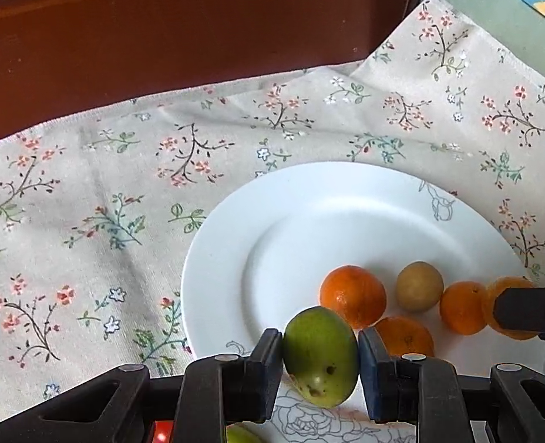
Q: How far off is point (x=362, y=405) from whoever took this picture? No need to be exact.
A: From where the picture was taken, point (x=362, y=405) is about 19 cm away.
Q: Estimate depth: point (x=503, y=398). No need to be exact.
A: From the lens, point (x=503, y=398) is about 8 cm away.
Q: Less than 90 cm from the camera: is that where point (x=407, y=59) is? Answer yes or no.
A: Yes
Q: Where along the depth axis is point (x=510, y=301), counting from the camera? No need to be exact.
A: Seen from the camera, point (x=510, y=301) lies at a depth of 16 cm.
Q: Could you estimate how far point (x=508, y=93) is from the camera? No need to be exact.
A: Measured from the camera, point (x=508, y=93) is 31 cm away.
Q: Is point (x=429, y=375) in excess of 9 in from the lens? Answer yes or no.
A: No
